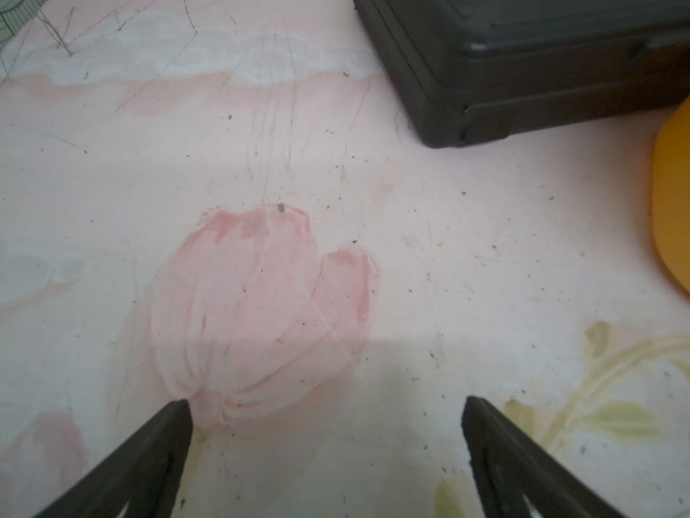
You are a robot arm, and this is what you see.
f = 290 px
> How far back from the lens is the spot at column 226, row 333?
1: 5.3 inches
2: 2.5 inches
1
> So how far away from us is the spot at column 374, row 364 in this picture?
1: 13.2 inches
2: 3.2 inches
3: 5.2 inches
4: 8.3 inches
3
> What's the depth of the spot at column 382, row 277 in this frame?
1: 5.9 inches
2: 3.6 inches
1
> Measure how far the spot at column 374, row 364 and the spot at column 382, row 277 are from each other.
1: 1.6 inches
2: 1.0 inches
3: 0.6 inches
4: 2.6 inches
1
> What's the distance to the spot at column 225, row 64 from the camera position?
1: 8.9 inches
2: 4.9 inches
1
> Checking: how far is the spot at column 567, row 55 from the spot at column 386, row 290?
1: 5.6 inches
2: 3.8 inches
1
